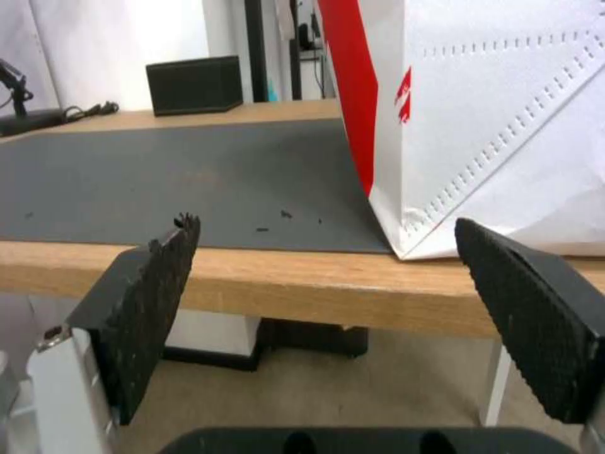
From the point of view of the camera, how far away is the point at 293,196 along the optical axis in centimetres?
32.2

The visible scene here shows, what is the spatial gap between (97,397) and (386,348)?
1.248 m

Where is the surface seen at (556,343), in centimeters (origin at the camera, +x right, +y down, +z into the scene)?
(6.3, 2.2, 7.6)

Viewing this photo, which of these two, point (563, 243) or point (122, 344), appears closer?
point (122, 344)

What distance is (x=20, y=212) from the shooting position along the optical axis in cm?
35.6

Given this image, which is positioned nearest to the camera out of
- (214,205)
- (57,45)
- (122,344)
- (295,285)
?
(122,344)

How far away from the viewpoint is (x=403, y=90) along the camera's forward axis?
0.630 ft

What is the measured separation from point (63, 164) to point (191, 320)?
77.9cm

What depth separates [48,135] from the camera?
27.96 inches

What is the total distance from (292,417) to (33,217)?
884 millimetres

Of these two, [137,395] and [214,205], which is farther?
[214,205]

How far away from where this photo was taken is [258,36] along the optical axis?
934mm

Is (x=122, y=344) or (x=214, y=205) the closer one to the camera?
(x=122, y=344)

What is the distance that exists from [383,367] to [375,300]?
3.373ft

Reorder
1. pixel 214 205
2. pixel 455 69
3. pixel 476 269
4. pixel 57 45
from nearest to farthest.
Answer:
pixel 476 269, pixel 455 69, pixel 214 205, pixel 57 45

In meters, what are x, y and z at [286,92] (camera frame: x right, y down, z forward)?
(-0.087, -0.509, 1.553)

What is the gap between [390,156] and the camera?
0.211 metres

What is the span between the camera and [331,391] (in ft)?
3.580

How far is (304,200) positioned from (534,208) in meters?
0.188

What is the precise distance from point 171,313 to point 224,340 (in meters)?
1.153

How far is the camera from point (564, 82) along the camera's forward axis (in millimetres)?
174

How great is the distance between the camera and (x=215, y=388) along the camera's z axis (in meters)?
1.144

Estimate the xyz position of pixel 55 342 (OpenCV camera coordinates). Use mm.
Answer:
(-57, 20, 70)
